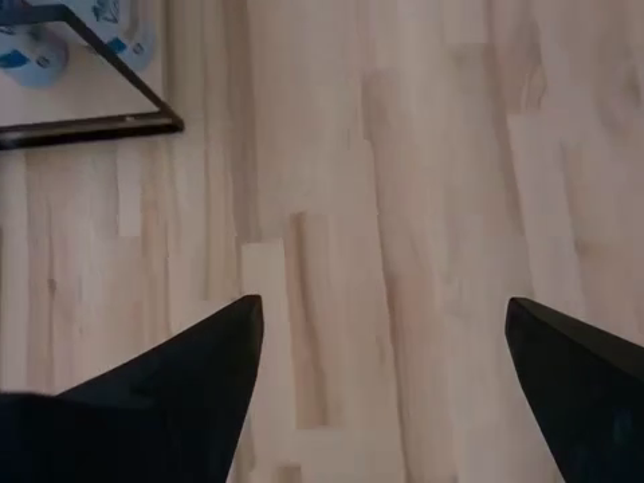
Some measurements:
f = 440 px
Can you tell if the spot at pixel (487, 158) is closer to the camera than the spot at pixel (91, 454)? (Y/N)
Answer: N
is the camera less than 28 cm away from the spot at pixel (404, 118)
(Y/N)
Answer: N
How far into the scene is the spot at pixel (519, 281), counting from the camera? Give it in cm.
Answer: 39 cm
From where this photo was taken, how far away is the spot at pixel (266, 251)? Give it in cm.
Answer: 42 cm
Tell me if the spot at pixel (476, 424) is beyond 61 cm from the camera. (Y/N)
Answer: N
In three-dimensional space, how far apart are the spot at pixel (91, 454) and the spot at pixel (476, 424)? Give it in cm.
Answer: 40 cm
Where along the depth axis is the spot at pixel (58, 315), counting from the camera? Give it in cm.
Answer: 43 cm
